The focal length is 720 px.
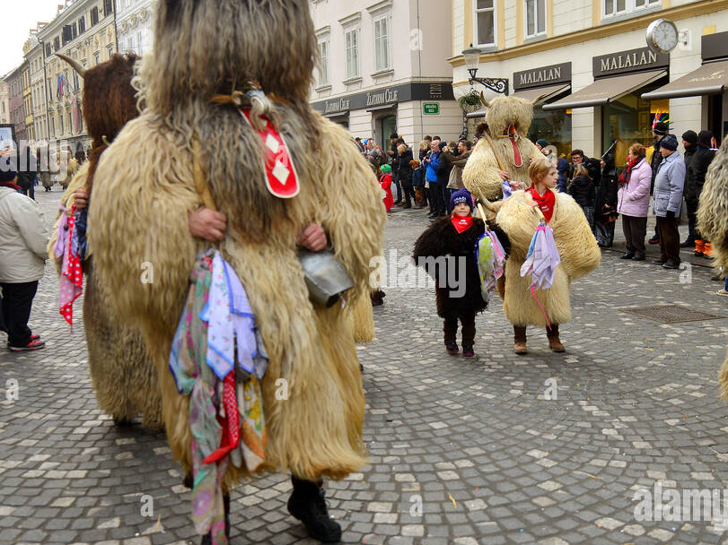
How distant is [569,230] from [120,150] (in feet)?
14.6

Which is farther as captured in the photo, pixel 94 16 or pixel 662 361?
pixel 94 16

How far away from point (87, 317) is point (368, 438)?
1.97 meters

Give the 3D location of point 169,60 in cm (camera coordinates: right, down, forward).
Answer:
(-73, -80, 285)

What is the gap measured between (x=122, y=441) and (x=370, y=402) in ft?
5.42

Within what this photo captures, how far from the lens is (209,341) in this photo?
268 cm

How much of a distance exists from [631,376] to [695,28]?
12638mm

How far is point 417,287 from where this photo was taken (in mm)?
10024

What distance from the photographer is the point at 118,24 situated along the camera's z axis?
52.5 m

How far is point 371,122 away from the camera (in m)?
28.9

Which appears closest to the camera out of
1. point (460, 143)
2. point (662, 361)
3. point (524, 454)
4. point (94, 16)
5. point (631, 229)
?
point (524, 454)

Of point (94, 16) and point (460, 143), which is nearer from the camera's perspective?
point (460, 143)

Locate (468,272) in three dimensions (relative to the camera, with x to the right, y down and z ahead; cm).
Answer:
(91, 1, 624)

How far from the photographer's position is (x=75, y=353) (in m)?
6.83

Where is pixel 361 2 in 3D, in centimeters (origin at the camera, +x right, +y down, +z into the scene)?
(-5, -1039, 2854)

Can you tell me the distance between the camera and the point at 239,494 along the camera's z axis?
12.3 ft

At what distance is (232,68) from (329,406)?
1359 mm

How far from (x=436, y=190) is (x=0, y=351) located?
39.8 ft

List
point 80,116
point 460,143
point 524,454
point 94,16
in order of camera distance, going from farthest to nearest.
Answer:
point 94,16 > point 460,143 > point 80,116 > point 524,454

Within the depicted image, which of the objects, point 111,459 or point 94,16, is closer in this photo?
point 111,459

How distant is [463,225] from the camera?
6.34 metres

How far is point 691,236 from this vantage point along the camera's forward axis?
1202 centimetres

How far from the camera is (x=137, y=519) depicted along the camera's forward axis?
11.5 ft
